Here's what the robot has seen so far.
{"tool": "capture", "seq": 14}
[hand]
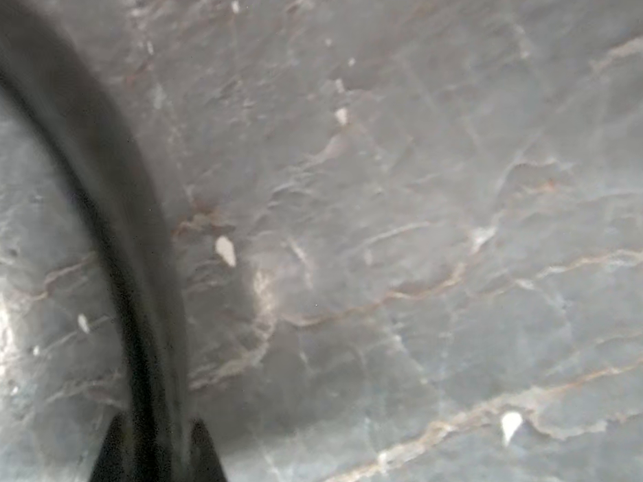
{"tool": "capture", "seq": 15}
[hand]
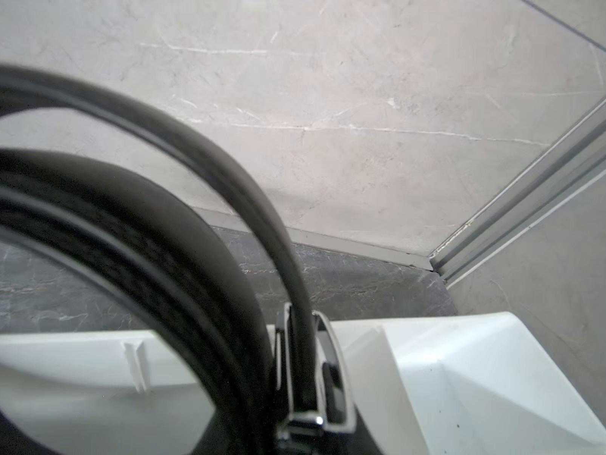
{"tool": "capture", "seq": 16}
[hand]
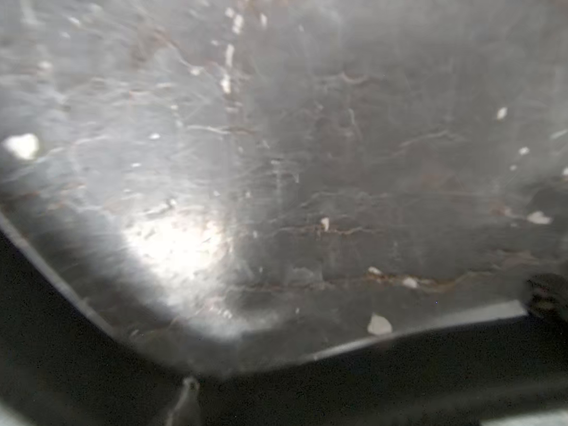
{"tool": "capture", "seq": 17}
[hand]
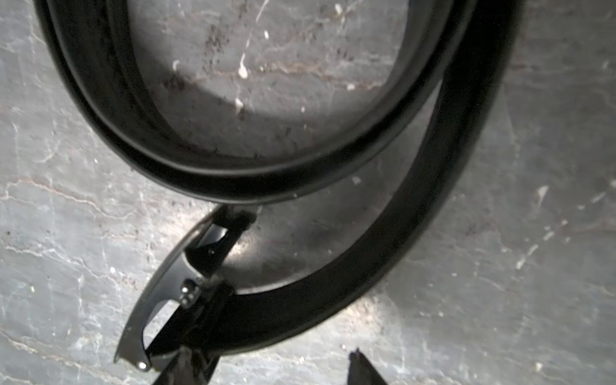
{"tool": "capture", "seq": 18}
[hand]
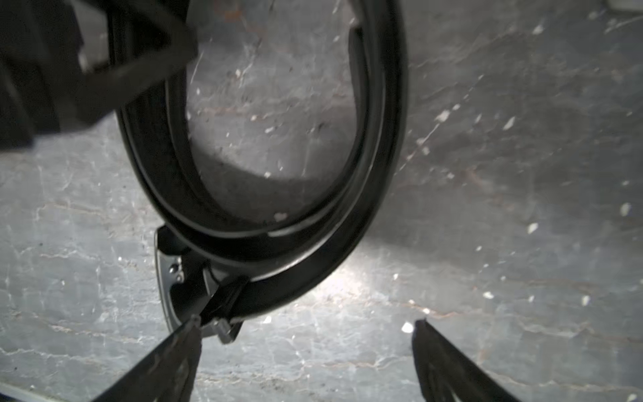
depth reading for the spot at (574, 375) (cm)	15.5
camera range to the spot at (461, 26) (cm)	12.3
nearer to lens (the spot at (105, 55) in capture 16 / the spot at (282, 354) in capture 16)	spot at (105, 55) in capture 16
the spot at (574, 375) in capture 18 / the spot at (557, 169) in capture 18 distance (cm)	13.6
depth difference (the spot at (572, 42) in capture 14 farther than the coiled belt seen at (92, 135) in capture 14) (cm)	2.9
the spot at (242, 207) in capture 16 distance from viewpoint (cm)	10.1
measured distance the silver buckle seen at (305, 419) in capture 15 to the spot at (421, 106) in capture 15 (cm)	25.0
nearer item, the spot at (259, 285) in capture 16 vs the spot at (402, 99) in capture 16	spot at (402, 99) in capture 16
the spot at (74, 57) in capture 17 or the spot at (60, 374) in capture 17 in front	spot at (74, 57) in capture 17
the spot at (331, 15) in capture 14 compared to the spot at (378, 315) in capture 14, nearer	spot at (331, 15) in capture 14
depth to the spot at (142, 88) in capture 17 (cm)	11.3
